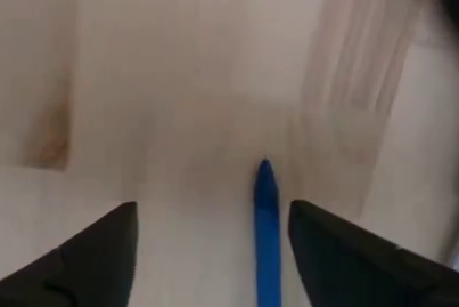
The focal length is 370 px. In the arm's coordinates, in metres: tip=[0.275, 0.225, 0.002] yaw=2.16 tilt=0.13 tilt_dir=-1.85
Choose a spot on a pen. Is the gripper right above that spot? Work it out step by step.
Pen: pixel (269, 265)
Spot straight below the gripper: (212, 203)
Gap right in the image ≈ 0.019 m
Gap up in the image ≈ -0.021 m
Image right, in the arm's axes = (cos(yaw), sin(yaw)) = (cos(2.16), sin(2.16)) = (-0.556, 0.831)
Image up, in the arm's axes = (-sin(yaw), cos(yaw)) = (-0.831, -0.556)
Move = gap right × image right + gap up × image up = 0.019 × (-0.556, 0.831) + (-0.021) × (-0.831, -0.556) = (0.007, 0.027) m
Target = tip + move = (0.275, 0.225) + (0.007, 0.027) = (0.282, 0.252) m
Distance to move = √(0.007² + 0.027²) = 0.028 m
Lined up (within 0.02 m)? 0.028 ≥ 0.02, so no
